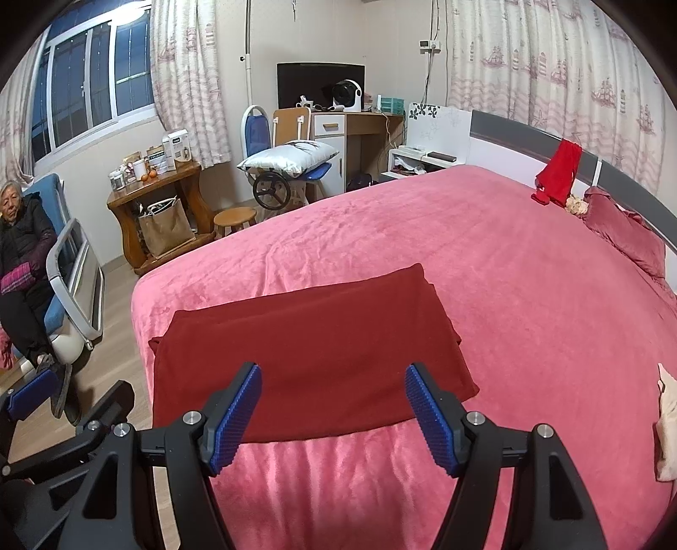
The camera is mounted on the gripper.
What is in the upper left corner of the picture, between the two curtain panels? It is a window with a white frame.
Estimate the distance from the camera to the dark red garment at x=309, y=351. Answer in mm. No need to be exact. The depth of the dark red garment at x=309, y=351 is 329mm.
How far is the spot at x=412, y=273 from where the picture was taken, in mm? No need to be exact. The distance between the lens and the spot at x=412, y=273 is 404mm.
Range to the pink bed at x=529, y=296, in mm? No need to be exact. The range from the camera to the pink bed at x=529, y=296 is 419mm.
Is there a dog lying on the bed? No, there is no dog on the bed.
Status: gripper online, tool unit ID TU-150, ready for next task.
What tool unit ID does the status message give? The tool unit ID is TU-150.
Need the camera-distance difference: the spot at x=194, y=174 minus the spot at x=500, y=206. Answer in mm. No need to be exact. The spot at x=194, y=174 is more remote from the camera than the spot at x=500, y=206 by 290mm.
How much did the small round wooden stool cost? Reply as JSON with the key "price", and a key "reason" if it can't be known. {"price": null, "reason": "The photo does not show what the stool cost."}
